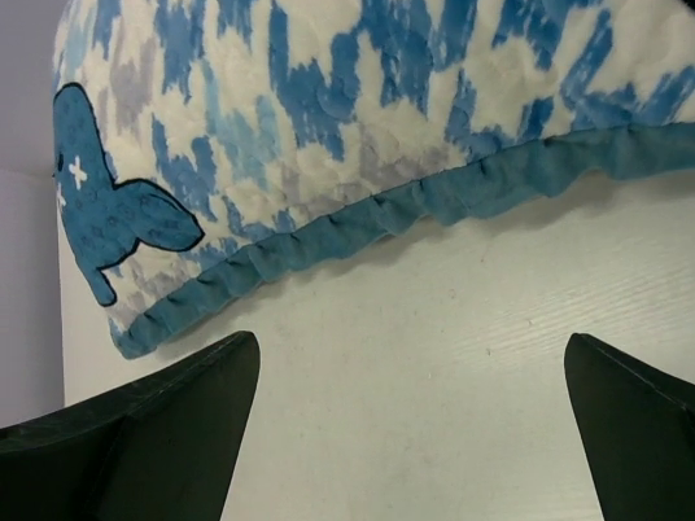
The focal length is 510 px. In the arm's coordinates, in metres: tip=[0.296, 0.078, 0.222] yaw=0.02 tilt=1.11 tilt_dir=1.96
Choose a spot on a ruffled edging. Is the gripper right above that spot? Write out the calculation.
Ruffled edging: pixel (428, 202)
Spot straight below the gripper: (606, 343)
Offset right in the image: about -0.095 m
Offset up in the image: about 0.093 m
Image right, in the arm's axes = (cos(yaw), sin(yaw)) = (cos(0.02), sin(0.02)) = (1.000, 0.020)
Image up, in the arm's axes = (-sin(yaw), cos(yaw)) = (-0.020, 1.000)
Move = offset right * image right + offset up * image up = -0.095 * (1.000, 0.020) + 0.093 * (-0.020, 1.000) = (-0.097, 0.091) m
Goal = tip + move = (0.296, 0.078) + (-0.097, 0.091) = (0.199, 0.169) m
Length of the move = sqrt((-0.097)^2 + 0.091^2) = 0.133 m
Lined up (within 0.02 m)? 0.133 >= 0.02, so no
